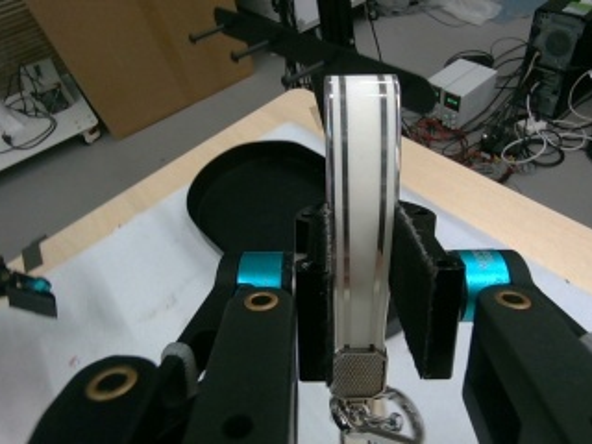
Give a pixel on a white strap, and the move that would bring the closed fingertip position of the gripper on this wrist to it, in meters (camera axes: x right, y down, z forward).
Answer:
(363,185), offset (0.001, -0.017, -0.015)

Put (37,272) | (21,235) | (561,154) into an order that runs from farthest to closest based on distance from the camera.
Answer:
(21,235), (561,154), (37,272)

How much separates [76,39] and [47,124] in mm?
500

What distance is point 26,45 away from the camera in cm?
218.4

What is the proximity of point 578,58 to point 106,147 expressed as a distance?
6.061 feet

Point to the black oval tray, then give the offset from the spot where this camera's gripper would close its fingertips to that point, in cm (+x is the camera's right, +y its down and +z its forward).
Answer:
(245, 197), offset (-7.5, -3.8, 36.8)

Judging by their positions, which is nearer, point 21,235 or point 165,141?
point 21,235

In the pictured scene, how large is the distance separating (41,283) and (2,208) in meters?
1.625

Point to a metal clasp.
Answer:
(357, 370)

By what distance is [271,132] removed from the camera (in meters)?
0.586

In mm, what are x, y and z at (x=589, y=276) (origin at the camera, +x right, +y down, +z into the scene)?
(269, 50, 350)

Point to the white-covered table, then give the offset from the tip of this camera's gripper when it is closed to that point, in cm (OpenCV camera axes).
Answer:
(150, 278), offset (-16.7, 5.1, 31.6)

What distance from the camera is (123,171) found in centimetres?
167.6

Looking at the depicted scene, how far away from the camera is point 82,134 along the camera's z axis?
5.940 feet

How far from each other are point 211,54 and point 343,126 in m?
1.947

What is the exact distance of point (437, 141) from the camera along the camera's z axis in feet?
4.678

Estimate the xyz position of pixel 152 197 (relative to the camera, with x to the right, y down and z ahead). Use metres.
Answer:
(-0.190, -0.033, 0.545)

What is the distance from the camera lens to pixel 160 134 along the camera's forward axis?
1806 mm

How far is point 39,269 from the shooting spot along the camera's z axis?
496 mm

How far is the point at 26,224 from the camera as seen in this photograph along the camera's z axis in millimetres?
1569

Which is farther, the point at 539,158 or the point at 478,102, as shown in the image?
the point at 478,102
